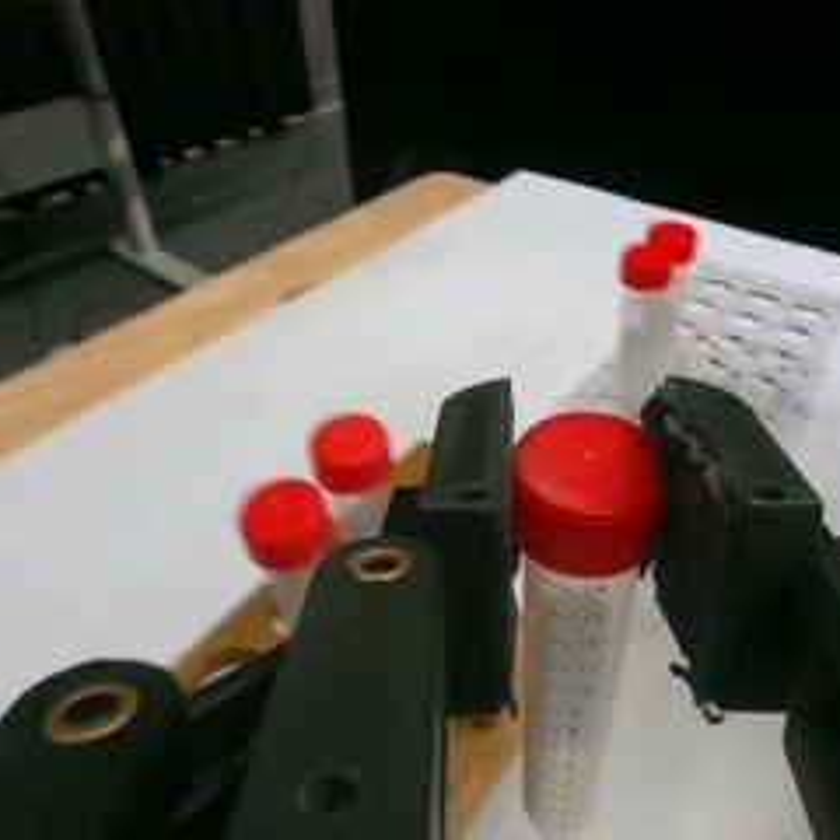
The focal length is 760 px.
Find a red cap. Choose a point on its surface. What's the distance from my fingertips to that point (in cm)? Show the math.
Where the fingertips would meet: at (579, 471), depth: about 11.4 cm
Red cap: at (589, 495), depth: about 8.9 cm
Ahead = object depth - fingertip depth = 8.9 - 11.4 = -2.5 cm
Right of the fingertips: about -0.1 cm
Down from the fingertips: about 0.1 cm
Total distance = sqrt(ahead^2 + right^2 + down^2) = sqrt((-2.5)^2 + (-0.1)^2 + 0.1^2) = 2.5 cm
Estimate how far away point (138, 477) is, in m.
0.373
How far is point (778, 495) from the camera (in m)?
0.074
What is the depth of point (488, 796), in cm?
25.1
